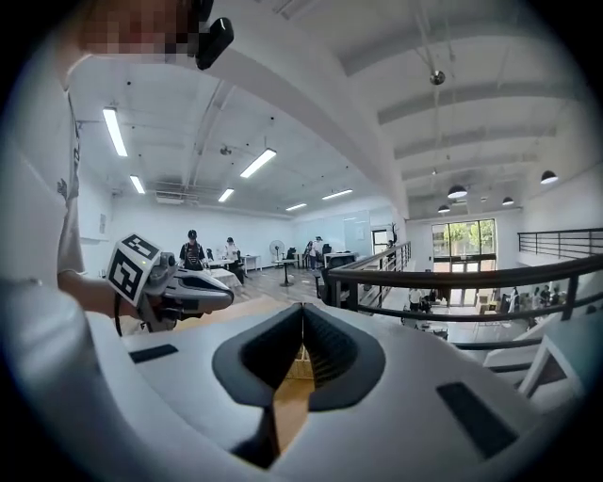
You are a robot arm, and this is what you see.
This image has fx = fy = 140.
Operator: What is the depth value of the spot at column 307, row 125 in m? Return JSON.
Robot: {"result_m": 1.02}
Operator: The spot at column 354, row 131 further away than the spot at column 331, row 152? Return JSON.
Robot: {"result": false}
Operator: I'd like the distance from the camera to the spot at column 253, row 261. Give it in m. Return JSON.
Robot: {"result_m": 6.93}
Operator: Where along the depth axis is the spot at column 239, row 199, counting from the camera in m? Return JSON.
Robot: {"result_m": 6.31}
